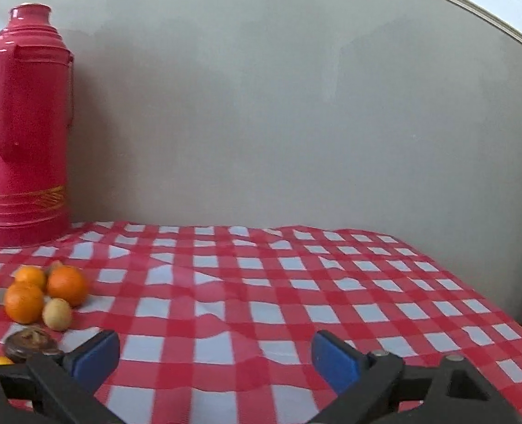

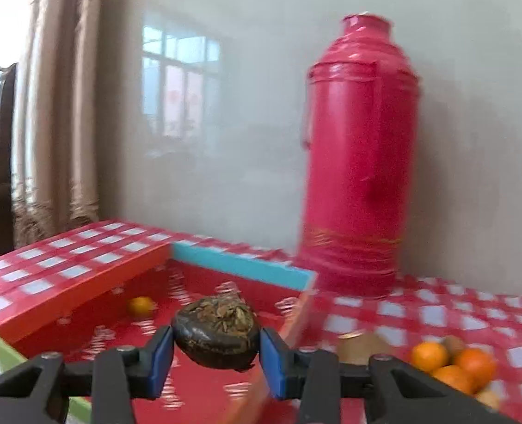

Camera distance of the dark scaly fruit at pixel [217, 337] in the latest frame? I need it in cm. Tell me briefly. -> Depth: 11.1 cm.
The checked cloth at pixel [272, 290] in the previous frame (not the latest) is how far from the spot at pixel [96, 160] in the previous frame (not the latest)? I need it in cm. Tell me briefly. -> 37.7 cm or so.
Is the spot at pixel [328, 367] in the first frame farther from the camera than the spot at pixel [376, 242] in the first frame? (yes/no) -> no
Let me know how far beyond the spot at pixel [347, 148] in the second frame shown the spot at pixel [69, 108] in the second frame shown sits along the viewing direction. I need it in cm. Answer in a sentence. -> The gap is 23.7 cm.
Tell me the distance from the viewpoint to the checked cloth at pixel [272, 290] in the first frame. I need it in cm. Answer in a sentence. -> That's 36.0 cm.
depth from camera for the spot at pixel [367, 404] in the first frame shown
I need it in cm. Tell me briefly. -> Roughly 6.4 cm from the viewpoint.
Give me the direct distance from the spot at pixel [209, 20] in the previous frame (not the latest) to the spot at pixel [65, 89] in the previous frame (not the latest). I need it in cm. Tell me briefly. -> Roughly 25.8 cm in a straight line.
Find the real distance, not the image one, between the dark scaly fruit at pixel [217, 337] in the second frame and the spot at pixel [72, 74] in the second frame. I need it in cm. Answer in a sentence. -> That's roughly 70.5 cm.
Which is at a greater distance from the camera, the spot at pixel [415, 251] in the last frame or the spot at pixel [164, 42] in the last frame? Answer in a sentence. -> The spot at pixel [164, 42] in the last frame lies farther out.
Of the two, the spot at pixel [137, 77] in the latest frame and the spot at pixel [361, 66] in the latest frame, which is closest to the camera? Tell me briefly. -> The spot at pixel [361, 66] in the latest frame.
